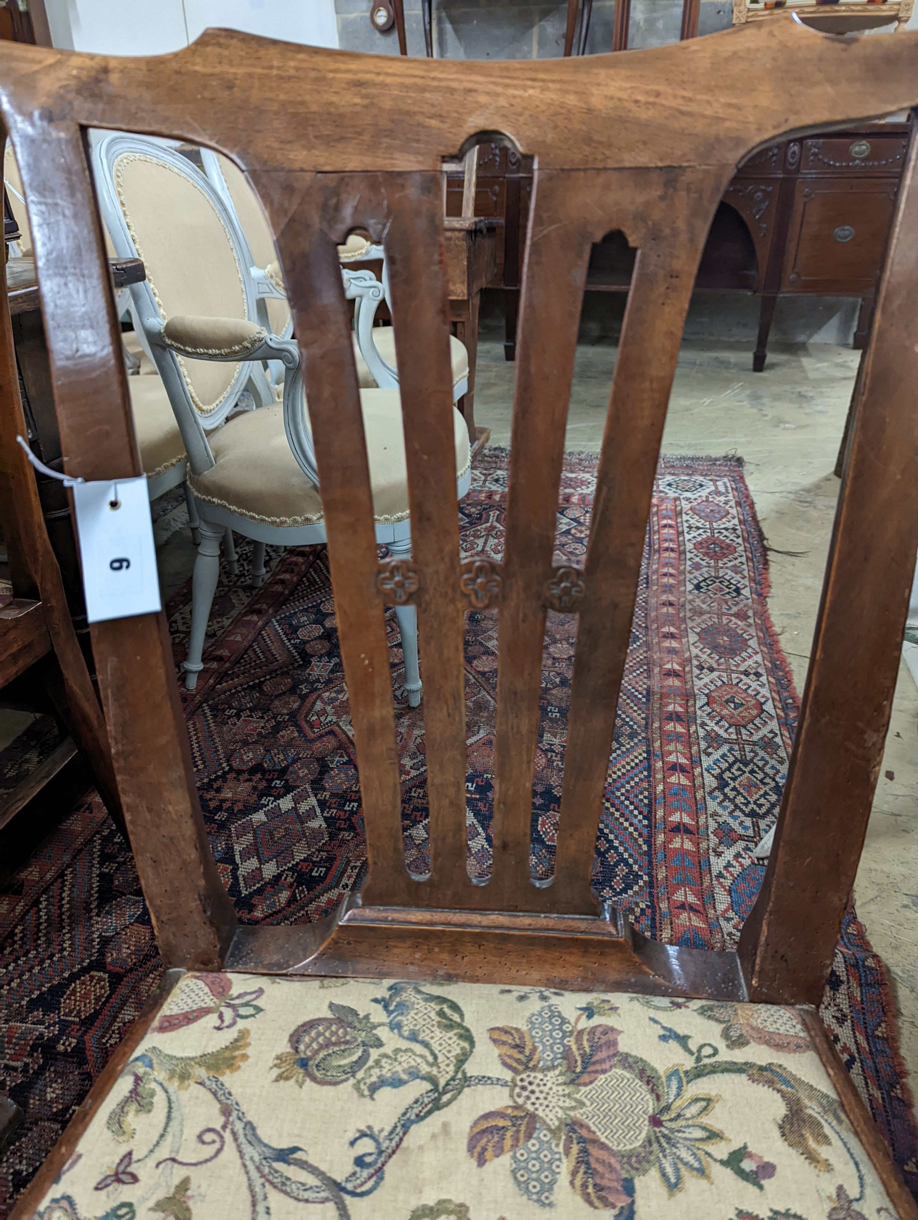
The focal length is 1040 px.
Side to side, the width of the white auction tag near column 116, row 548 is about 4.6 cm.
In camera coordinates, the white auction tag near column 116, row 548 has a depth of 65.6 cm.
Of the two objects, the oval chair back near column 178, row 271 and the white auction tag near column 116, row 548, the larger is the oval chair back.
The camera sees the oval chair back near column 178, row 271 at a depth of 138.7 cm.
